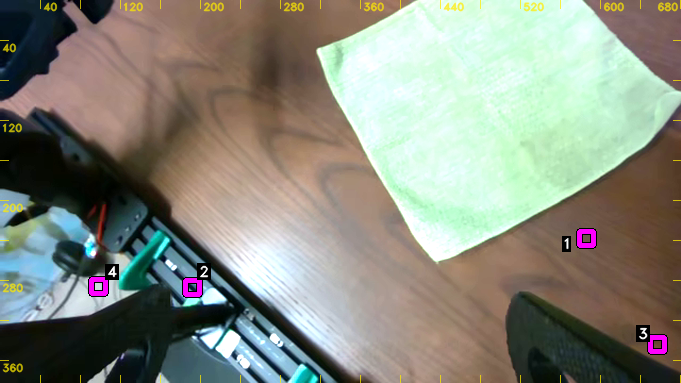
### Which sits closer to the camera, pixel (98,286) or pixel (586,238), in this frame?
Pixel (586,238), it seems.

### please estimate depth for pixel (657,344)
Its depth is about 303 mm.

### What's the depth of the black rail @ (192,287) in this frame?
Around 399 mm.

